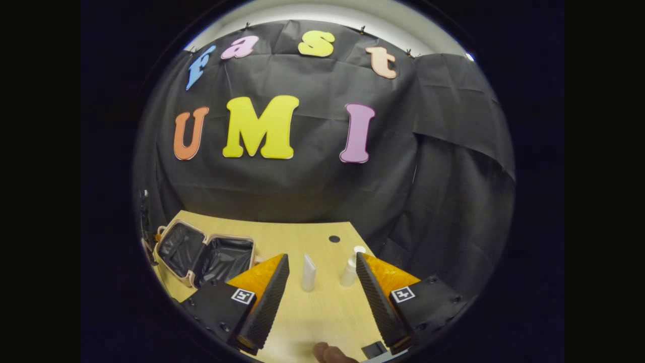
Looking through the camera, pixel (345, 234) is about 802 mm away.
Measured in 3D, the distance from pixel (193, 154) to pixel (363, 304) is 1029 mm.
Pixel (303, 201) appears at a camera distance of 797 mm.
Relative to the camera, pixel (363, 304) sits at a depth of 422 mm.
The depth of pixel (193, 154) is 617 mm.
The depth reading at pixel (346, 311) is 392 mm.
